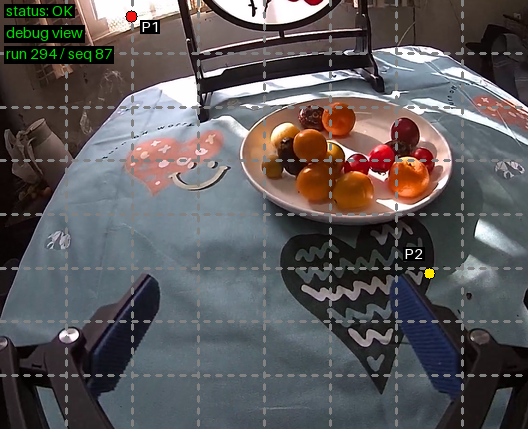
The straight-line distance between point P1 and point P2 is 125.1 centimeters.
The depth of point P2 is 22.8 centimeters.
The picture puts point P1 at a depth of 85.7 centimeters.
